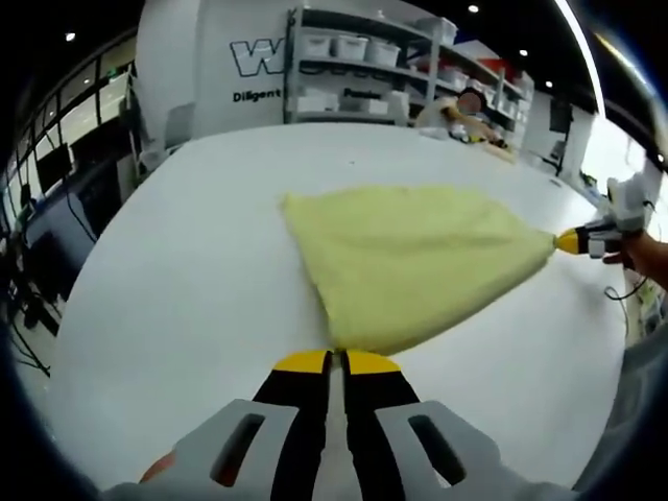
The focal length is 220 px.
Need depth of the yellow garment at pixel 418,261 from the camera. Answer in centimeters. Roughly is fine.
That's 19 cm.
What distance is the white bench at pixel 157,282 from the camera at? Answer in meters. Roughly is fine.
The camera is 0.16 m from the white bench at pixel 157,282.
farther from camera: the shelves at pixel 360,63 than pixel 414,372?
yes
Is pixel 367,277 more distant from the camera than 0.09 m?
yes
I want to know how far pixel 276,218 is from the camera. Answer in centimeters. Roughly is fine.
It's 25 cm away.
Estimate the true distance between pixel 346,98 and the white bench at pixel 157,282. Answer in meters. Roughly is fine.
I get 2.79 m.
